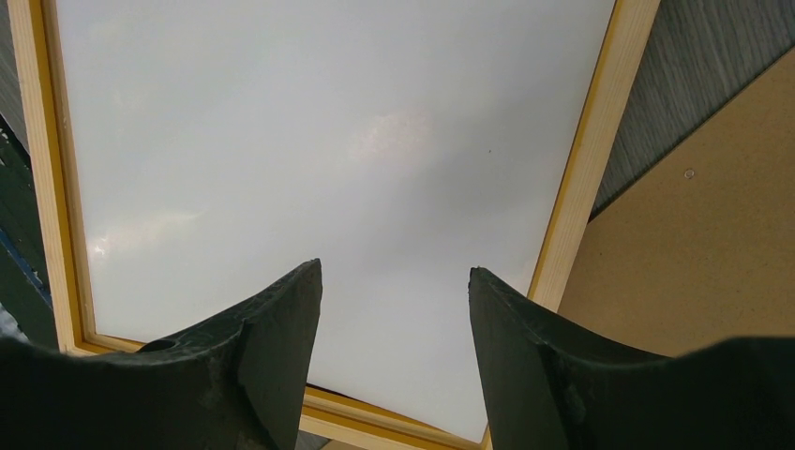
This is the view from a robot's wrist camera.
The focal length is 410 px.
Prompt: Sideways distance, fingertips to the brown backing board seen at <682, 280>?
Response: right 6.3 inches

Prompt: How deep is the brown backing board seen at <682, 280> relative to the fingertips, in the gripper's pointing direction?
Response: 1.5 inches

